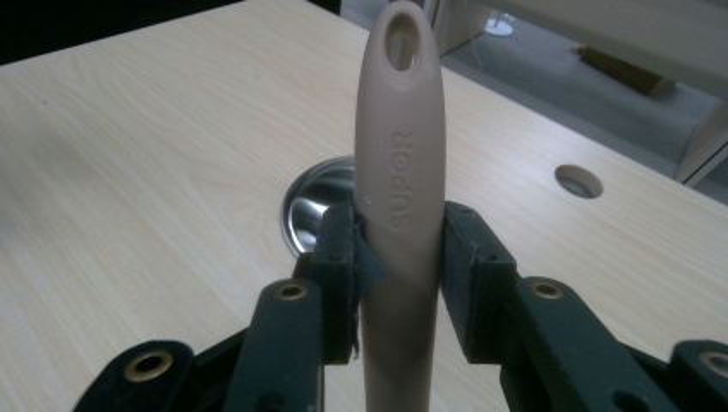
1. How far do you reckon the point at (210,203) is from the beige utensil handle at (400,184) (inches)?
Close to 10.4 inches.
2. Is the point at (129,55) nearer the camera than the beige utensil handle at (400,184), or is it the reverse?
Should be the beige utensil handle at (400,184).
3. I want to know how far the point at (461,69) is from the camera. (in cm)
176.8 centimetres or so.
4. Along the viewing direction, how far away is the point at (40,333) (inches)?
It's roughly 9.3 inches from the lens.
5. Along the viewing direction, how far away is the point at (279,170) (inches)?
13.6 inches from the camera.
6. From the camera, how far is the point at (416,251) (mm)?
93 millimetres.
